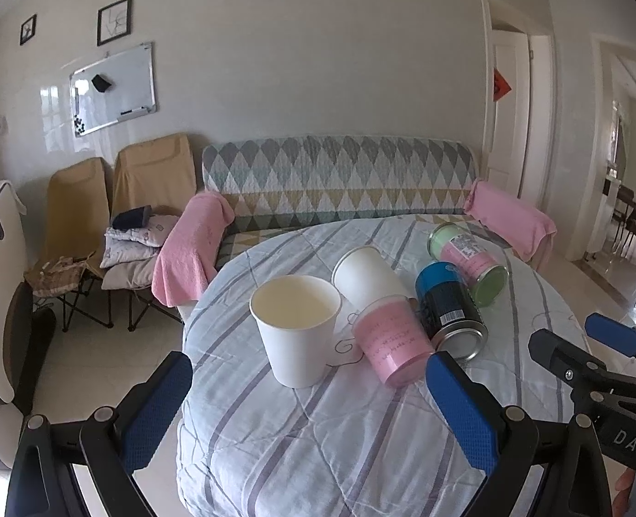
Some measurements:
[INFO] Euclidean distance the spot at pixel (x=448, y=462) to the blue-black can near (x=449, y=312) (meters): 0.14
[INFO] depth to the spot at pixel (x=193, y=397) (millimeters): 232
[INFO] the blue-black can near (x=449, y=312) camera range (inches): 10
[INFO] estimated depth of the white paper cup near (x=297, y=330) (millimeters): 195
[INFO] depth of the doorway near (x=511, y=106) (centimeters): 197
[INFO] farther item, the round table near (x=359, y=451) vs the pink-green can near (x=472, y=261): pink-green can
